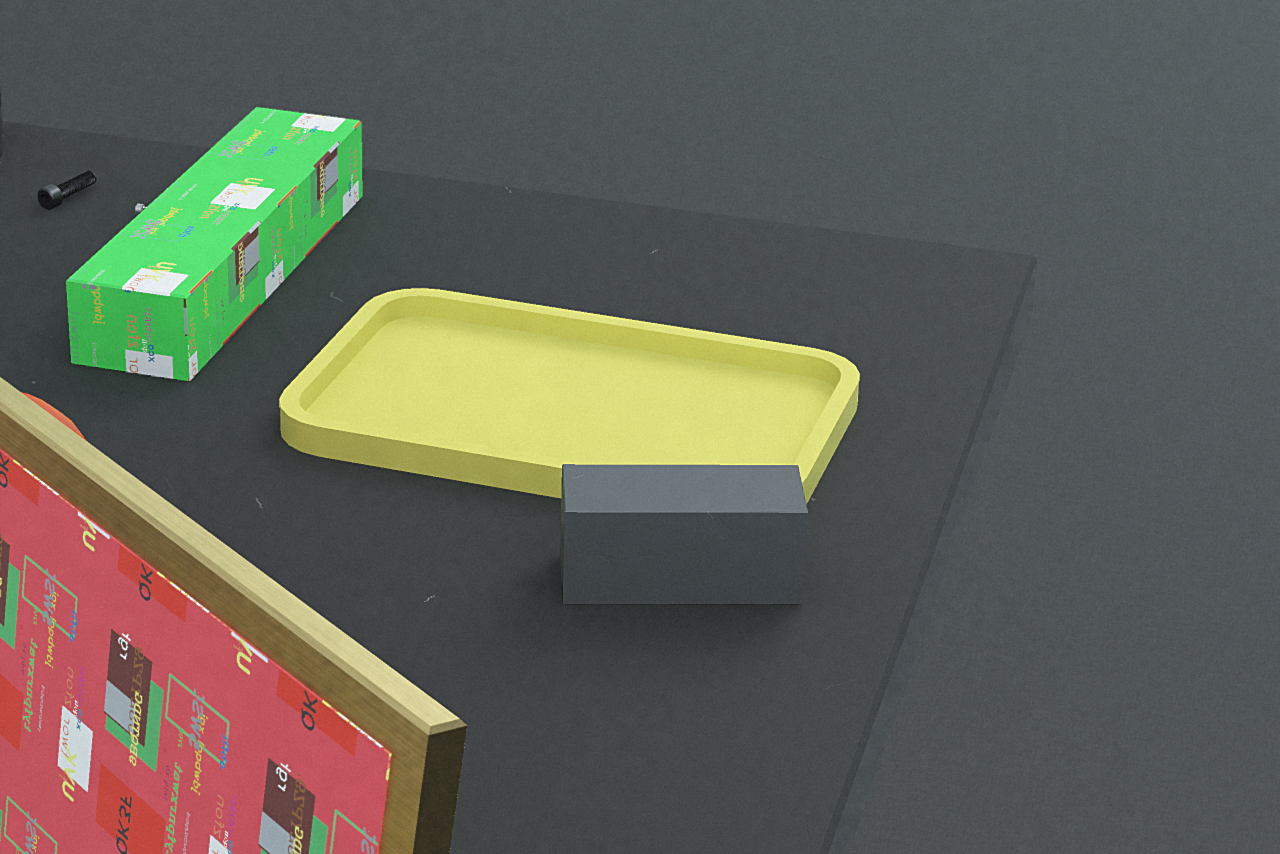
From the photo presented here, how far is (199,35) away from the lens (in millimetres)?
4080

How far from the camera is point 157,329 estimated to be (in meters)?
1.056

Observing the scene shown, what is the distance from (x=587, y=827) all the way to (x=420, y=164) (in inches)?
114.47

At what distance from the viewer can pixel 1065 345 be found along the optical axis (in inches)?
128.82

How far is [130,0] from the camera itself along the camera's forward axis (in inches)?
165.36

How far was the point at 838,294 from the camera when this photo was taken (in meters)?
1.149

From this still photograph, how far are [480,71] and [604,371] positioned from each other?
2956 millimetres

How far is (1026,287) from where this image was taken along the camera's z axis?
1164 millimetres

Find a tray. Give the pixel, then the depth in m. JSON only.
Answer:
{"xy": [558, 394], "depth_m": 1.057}

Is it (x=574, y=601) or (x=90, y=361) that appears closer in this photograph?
(x=574, y=601)

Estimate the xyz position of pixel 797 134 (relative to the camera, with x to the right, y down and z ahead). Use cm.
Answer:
(20.4, -38.0, 381.6)

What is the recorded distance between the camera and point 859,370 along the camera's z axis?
42.87 inches

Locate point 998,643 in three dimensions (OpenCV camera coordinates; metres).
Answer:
(0.329, 0.199, 2.699)

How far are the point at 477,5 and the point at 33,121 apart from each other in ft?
2.428

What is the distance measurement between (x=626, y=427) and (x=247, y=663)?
0.518 metres

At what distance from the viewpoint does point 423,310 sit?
1111 millimetres

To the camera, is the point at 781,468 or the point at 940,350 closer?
the point at 781,468

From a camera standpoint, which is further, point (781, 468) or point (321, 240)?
point (321, 240)

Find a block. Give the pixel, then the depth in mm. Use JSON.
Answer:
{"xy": [682, 534], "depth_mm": 922}
